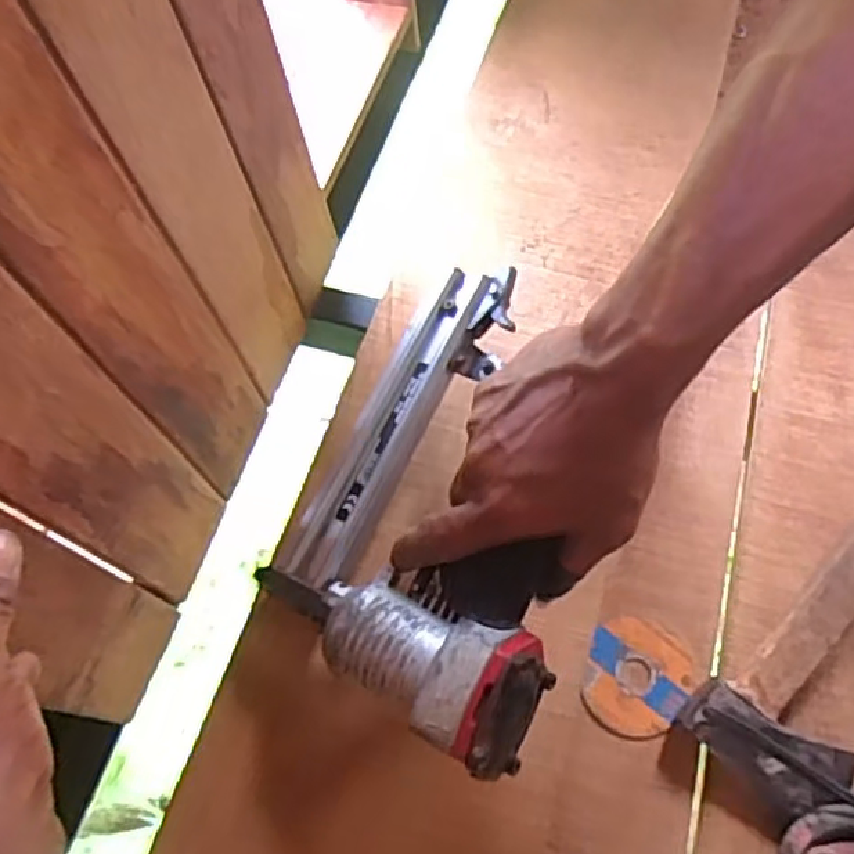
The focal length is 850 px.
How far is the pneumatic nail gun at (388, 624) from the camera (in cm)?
45.8
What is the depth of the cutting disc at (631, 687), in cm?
47.9
